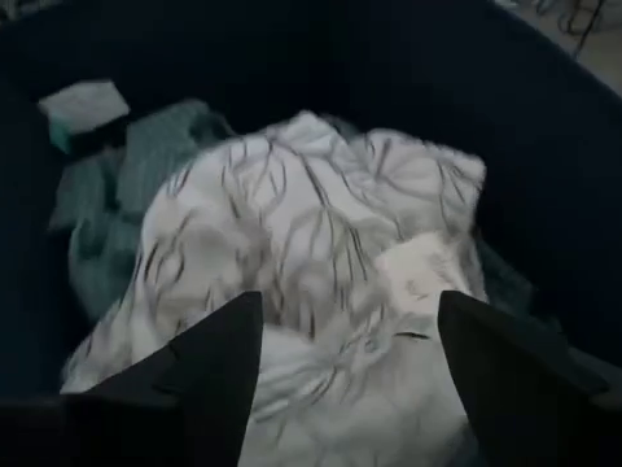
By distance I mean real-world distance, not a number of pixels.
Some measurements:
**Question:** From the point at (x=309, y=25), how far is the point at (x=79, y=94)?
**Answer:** 0.171 m.

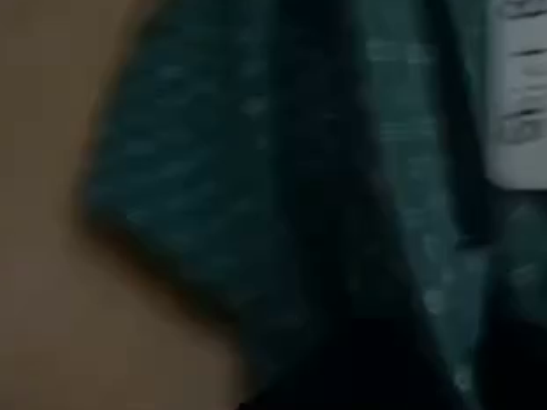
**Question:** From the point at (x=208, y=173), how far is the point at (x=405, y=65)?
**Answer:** 0.044 m.

